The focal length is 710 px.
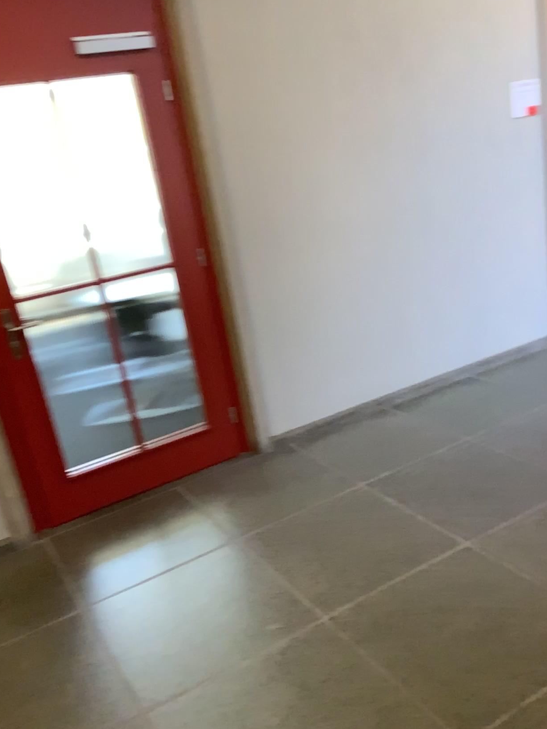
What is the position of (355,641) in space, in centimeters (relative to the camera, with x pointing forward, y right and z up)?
(231, 27, -91)

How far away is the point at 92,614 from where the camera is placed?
8.81ft

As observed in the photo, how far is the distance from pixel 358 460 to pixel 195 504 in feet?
2.79

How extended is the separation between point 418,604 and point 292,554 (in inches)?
24.4

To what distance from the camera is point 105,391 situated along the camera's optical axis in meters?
3.45

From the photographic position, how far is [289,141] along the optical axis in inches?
143

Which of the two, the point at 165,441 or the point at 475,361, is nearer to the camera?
the point at 165,441

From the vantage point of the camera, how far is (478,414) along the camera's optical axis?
3867mm

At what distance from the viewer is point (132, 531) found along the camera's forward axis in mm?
3265

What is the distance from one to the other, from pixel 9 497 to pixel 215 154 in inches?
75.3

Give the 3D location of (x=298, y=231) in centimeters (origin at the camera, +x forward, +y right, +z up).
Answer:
(377, 14, 71)

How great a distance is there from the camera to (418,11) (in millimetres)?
3784

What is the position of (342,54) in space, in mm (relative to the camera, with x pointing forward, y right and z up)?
(3692, 358, 1613)

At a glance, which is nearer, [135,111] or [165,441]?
[135,111]

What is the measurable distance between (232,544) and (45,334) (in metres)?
1.27

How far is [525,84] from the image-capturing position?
4.21 metres

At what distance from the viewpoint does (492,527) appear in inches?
111

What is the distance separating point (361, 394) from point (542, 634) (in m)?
2.13

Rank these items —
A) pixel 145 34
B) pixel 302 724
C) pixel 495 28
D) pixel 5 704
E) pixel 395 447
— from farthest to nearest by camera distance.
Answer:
pixel 495 28 > pixel 395 447 > pixel 145 34 > pixel 5 704 > pixel 302 724

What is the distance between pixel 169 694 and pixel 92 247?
196cm

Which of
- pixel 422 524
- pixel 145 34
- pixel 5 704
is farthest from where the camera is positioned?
pixel 145 34

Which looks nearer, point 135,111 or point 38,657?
point 38,657

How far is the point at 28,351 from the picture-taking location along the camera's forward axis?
3211mm
